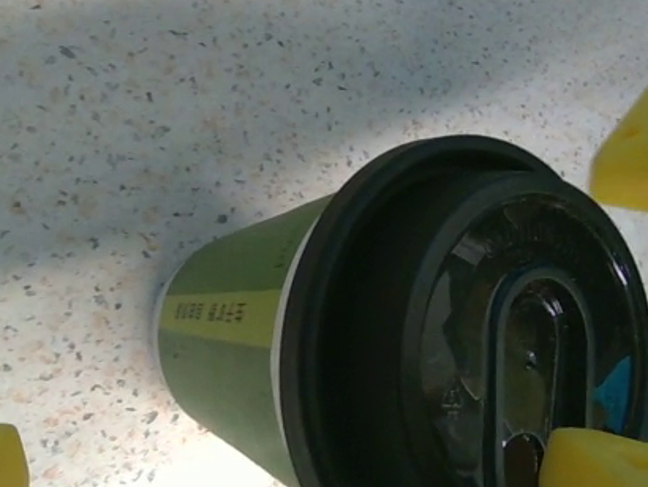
What distance separates the black lid at [462, 359] from the camera, in centimetres? Write numbers in words. Eleven centimetres
Report the depth value at the takeout coffee at [236, 351]. Measure in centimetres. Write numbers in words. Thirteen centimetres
Which is closer: the spot at pixel [177, 268], the spot at pixel [493, 373]? The spot at pixel [493, 373]
Need to know how much deeper the spot at pixel [534, 8] is than the spot at pixel [572, 244]. Measure in centimetres. Write numbers in words. Twenty-one centimetres
Looking at this photo, is the spot at pixel [444, 236] farther from the camera than the spot at pixel [11, 206]? No
If I'm looking through this camera, how far away is the spot at pixel [503, 116], in centimetres? Write numbers in words. Thirty-one centimetres
In three-dimensional space, how far apart are the takeout coffee at [236, 351] and the black lid at [462, 359], in centimetres? Write numbers in words. Five centimetres
